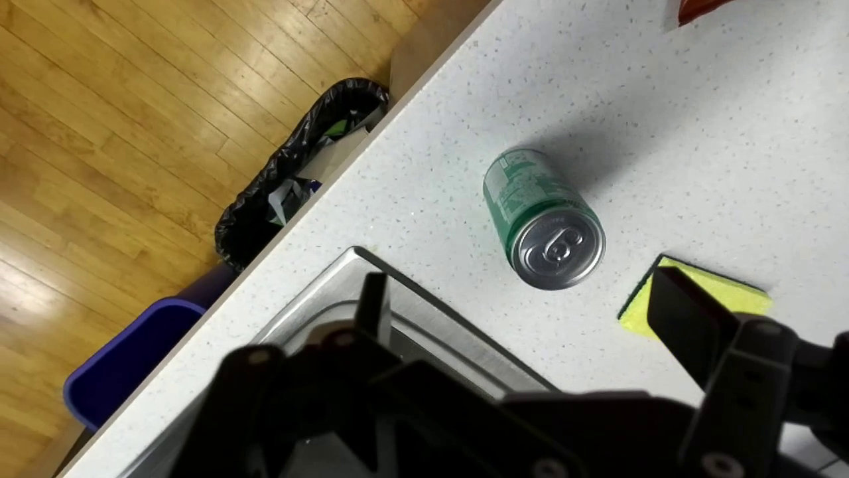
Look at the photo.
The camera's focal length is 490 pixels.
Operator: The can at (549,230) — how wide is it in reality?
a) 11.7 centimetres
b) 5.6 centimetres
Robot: b
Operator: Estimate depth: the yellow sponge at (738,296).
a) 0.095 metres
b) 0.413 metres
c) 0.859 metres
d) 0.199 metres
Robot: b
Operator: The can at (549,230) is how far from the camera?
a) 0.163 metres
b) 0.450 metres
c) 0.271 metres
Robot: c
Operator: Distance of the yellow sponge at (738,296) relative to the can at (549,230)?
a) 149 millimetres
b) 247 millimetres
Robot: b
